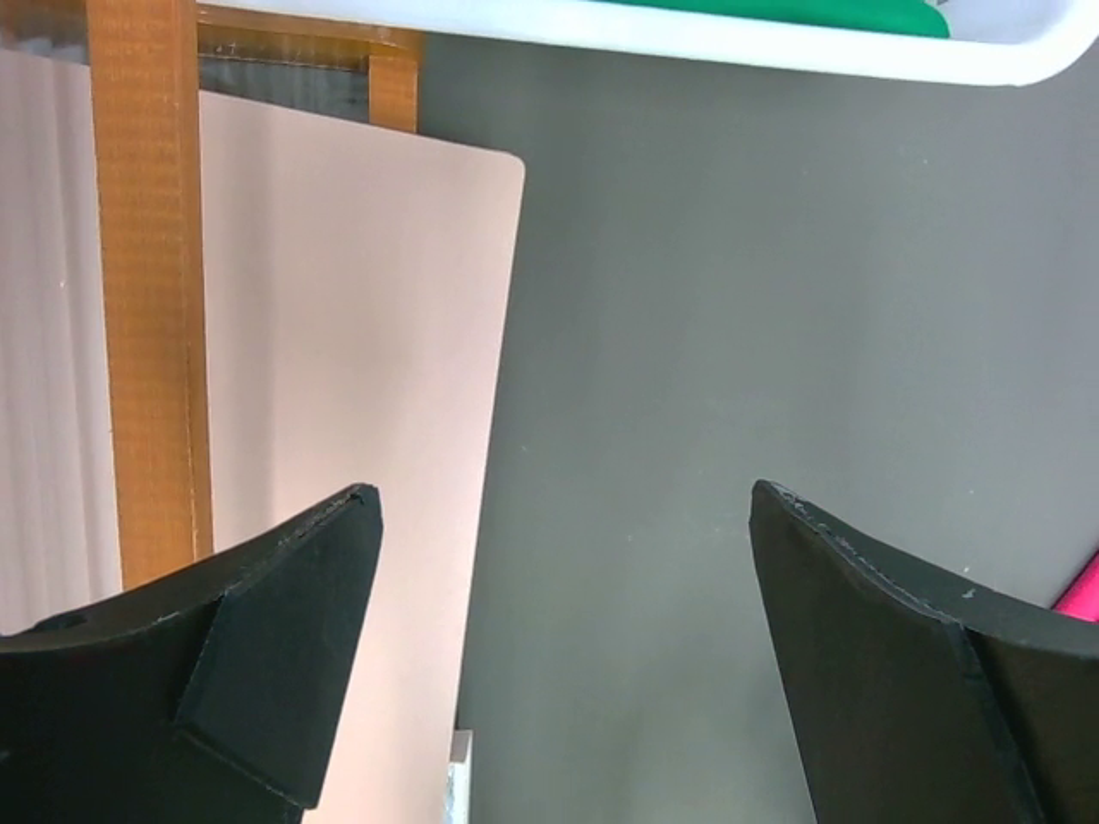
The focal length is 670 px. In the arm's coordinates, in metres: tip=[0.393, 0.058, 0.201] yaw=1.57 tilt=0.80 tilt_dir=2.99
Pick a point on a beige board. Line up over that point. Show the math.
Beige board: at (361, 241)
Going straight down, the gripper lands at: (512, 422)
Gap right in the image ≈ -0.063 m
Gap up in the image ≈ 0.079 m
Image right, in the arm's axes = (cos(yaw), sin(yaw)) = (cos(1.57), sin(1.57)) = (0.001, 1.000)
Image up, in the arm's axes = (-sin(yaw), cos(yaw)) = (-1.000, 0.001)
Move = gap right × image right + gap up × image up = -0.063 × (0.001, 1.000) + 0.079 × (-1.000, 0.001) = (-0.079, -0.063) m
Target = tip + move = (0.393, 0.058) + (-0.079, -0.063) = (0.314, -0.005) m
Length of the move = √((-0.079)² + (-0.063)²) = 0.101 m
Lined up to begin with (within 0.02 m)? 0.101 ≥ 0.02, so no
